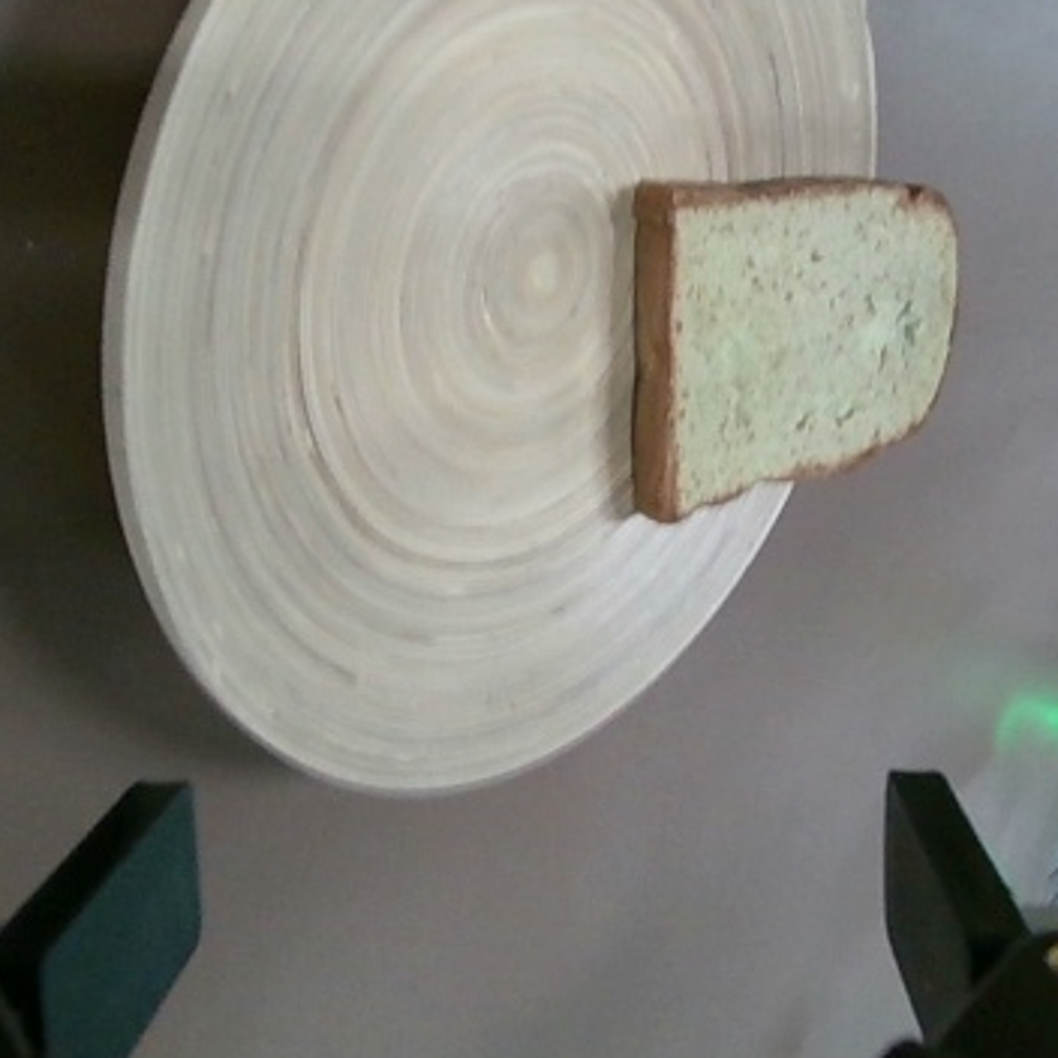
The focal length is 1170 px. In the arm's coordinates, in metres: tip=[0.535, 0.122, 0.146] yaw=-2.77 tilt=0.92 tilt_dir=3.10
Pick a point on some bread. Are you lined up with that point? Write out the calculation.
Bread: at (795, 299)
Spot straight below the gripper: (126, 530)
Error right in the picture ≈ 0.242 m
Error up in the picture ≈ -0.023 m (measured parallel to the ground, though from here the point appears above the landing spot)
Picture right, in the arm's axes = (cos(yaw), sin(yaw)) = (cos(-2.77), sin(-2.77)) = (-0.932, -0.363)
Picture up, in the arm's axes = (-sin(yaw), cos(yaw)) = (0.363, -0.932)
Move = error right × picture right + error up × picture up = 0.242 × (-0.932, -0.363) + (-0.023) × (0.363, -0.932) = (-0.234, -0.066) m
New position = tip + move = (0.535, 0.122) + (-0.234, -0.066) = (0.301, 0.056) m
Length of the move = √((-0.234)² + (-0.066)²) = 0.243 m
Lined up (within 0.02 m)? 0.243 ≥ 0.02, so no
